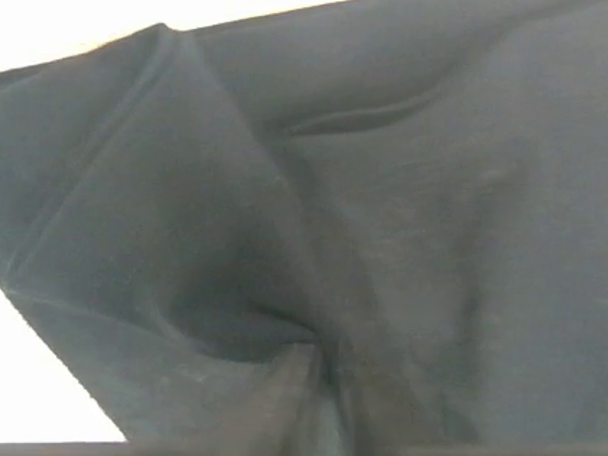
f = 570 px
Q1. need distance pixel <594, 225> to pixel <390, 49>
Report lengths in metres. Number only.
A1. 0.078

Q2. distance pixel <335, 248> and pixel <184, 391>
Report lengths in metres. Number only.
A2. 0.062

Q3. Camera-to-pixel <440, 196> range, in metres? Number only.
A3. 0.145

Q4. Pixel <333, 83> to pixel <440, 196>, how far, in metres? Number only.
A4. 0.040

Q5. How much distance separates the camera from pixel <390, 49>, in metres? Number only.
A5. 0.128

